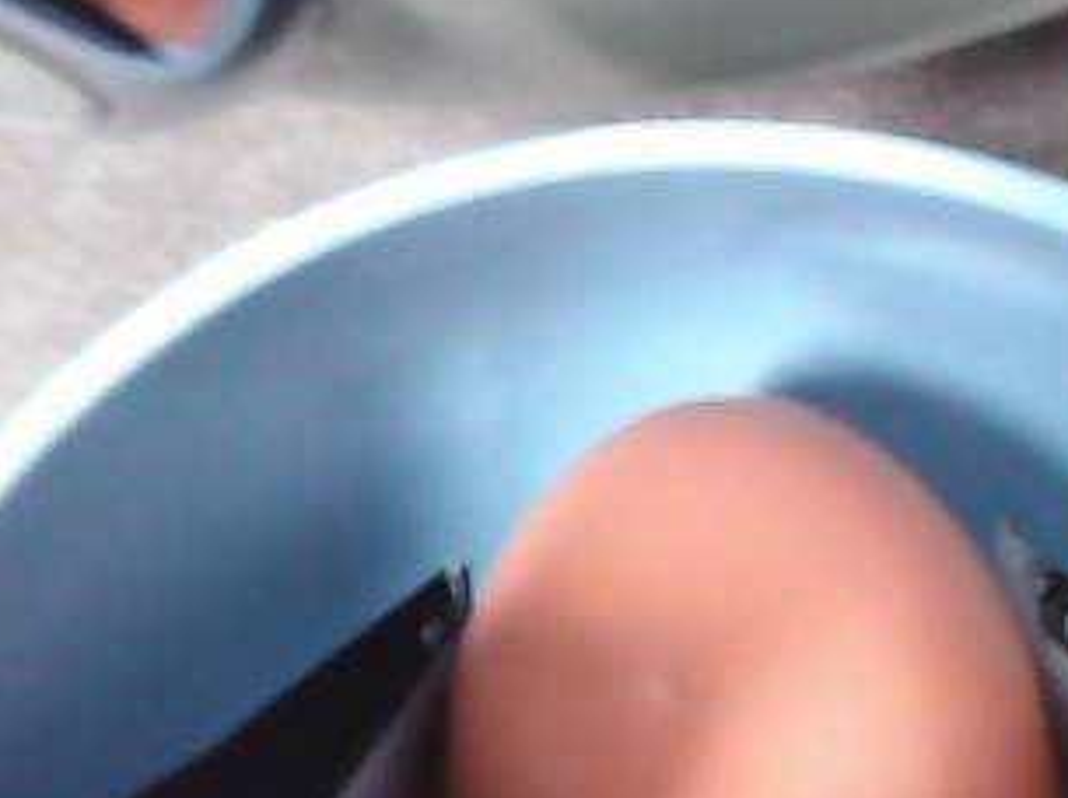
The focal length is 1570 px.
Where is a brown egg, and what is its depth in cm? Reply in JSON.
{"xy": [751, 782], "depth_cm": 9.3}
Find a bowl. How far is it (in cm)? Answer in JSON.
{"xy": [323, 414], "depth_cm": 11.3}
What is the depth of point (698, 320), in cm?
11.7
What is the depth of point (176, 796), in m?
0.09
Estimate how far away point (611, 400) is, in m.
0.12
